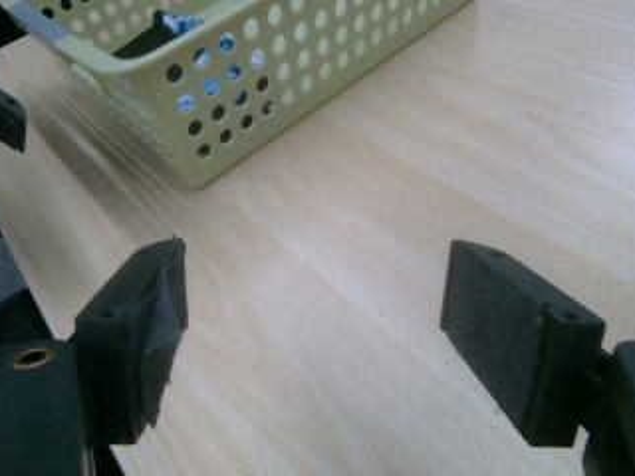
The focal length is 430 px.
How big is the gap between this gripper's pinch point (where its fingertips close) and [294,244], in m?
0.10

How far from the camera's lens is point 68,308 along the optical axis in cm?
20.1

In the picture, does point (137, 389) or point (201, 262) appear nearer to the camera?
point (137, 389)

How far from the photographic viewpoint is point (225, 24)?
0.19 m

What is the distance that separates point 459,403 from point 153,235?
0.17 metres

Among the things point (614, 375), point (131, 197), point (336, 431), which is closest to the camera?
point (614, 375)

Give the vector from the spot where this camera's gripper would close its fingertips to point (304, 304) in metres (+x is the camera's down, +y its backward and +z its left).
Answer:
(0.023, -0.077, 0.004)

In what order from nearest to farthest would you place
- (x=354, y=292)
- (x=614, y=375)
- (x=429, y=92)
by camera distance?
(x=614, y=375), (x=354, y=292), (x=429, y=92)

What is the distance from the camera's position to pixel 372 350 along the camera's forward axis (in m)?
0.17

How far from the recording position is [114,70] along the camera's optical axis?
16.9 cm

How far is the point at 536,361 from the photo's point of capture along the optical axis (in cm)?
7.2

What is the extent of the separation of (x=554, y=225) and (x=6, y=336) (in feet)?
1.51

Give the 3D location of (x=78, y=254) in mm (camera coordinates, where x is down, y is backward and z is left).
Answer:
(9, -222, 130)

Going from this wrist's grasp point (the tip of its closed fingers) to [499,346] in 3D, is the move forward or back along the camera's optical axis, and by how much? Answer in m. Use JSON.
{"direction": "back", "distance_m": 0.031}

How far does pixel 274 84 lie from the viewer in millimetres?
234

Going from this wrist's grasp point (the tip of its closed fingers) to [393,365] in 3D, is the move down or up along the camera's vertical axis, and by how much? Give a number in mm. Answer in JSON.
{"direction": "down", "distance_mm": 43}

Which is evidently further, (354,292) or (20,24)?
(20,24)

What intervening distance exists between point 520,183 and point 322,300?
0.373 feet

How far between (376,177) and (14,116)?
17.3 cm

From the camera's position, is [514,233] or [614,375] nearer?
[614,375]

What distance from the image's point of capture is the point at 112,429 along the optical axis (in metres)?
0.07

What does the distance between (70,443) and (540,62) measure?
12.22 inches

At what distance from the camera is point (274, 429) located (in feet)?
0.52

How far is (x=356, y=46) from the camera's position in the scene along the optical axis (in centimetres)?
26.4

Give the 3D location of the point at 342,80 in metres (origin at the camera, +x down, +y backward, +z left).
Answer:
(-0.099, -0.272, -0.015)

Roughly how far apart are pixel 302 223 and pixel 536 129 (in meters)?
0.14

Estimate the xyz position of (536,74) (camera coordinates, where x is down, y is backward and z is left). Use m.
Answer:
(-0.097, -0.269, -0.130)
